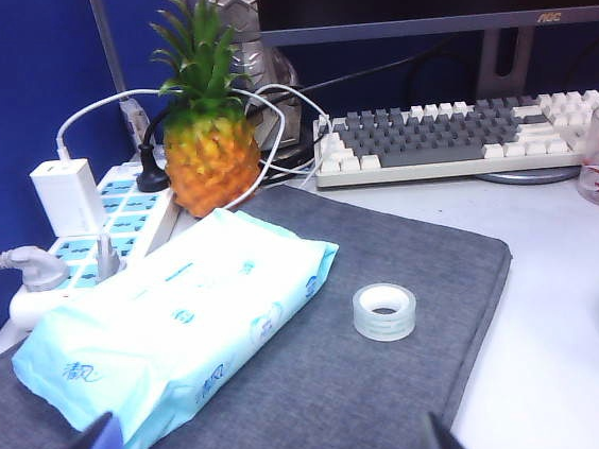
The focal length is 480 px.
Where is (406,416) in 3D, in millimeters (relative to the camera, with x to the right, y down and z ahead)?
(64, 115, 286)

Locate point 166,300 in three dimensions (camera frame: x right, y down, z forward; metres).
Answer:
(-0.088, 0.051, 0.322)

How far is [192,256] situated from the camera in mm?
365

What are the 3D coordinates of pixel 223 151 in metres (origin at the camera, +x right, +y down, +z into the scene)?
(-0.076, -0.073, 0.485)

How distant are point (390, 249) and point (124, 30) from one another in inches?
17.34

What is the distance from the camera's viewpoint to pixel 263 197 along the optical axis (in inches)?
20.16

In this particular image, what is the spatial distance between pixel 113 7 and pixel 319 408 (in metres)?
0.54

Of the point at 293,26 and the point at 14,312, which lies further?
the point at 293,26

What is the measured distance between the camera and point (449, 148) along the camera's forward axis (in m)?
0.56

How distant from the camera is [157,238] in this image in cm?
47.5

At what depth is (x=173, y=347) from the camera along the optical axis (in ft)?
0.95

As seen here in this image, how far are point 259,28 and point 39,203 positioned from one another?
0.915 ft

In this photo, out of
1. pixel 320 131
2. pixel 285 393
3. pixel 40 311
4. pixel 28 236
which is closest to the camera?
pixel 285 393

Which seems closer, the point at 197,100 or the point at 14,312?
the point at 14,312

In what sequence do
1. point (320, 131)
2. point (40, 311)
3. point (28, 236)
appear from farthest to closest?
1. point (320, 131)
2. point (28, 236)
3. point (40, 311)

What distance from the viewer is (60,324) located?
0.30m

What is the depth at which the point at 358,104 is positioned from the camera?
700 millimetres

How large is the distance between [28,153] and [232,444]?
0.34 meters

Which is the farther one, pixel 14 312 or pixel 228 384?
pixel 14 312

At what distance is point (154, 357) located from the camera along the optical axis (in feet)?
0.92

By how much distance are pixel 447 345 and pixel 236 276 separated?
155mm

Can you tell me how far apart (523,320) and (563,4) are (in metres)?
0.34

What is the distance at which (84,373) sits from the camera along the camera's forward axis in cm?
27.7
